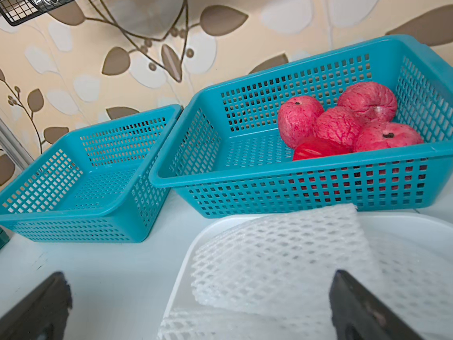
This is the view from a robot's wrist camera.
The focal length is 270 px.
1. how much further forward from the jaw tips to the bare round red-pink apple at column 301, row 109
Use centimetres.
31.0
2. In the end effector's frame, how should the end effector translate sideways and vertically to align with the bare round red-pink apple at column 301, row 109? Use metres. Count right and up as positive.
[0.156, -0.056]
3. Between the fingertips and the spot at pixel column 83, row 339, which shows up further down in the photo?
the spot at pixel column 83, row 339
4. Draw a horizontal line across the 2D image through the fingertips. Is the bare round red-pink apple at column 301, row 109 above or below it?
above
